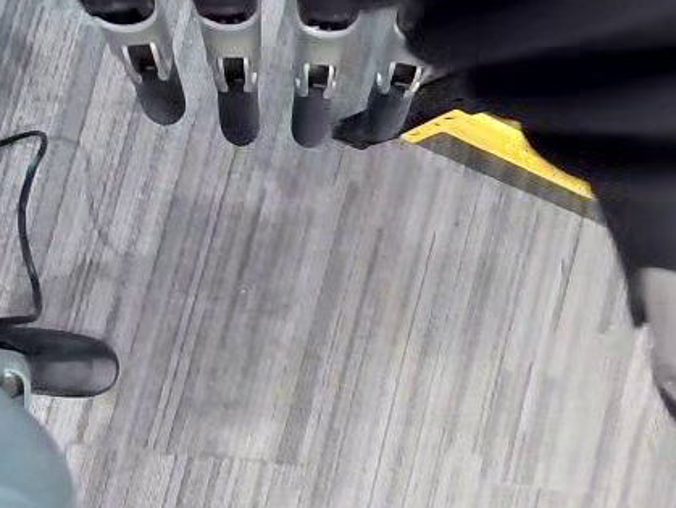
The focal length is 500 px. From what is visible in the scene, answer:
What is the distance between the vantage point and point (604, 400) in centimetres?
102.5

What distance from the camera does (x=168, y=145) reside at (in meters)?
0.59

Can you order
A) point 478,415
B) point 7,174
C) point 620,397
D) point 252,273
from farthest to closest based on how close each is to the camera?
point 620,397
point 478,415
point 252,273
point 7,174

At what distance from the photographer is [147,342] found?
587 millimetres

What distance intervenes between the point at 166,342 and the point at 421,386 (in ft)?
1.32

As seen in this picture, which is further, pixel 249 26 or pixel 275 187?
pixel 275 187

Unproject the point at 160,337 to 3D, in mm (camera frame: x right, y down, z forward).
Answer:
(-218, 103, 594)

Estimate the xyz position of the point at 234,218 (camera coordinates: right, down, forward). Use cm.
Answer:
(-13.3, -4.6, 63.0)

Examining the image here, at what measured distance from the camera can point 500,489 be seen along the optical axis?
2.943ft

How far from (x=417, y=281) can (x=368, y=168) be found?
188mm

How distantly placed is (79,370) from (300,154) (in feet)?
1.25

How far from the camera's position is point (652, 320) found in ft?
0.34

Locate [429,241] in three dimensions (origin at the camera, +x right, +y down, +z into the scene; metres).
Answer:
(0.137, -0.020, 0.786)

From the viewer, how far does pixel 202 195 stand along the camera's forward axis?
0.61 m

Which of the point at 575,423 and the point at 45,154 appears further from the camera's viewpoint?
the point at 575,423

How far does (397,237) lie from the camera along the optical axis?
2.479 feet

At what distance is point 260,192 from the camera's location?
64.5cm

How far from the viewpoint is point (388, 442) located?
0.77m

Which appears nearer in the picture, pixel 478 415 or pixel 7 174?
pixel 7 174

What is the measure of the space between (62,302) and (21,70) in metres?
0.26

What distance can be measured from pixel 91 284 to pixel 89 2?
527 millimetres

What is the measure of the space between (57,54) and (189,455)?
50.4 cm

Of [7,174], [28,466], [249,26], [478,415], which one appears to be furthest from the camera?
[478,415]
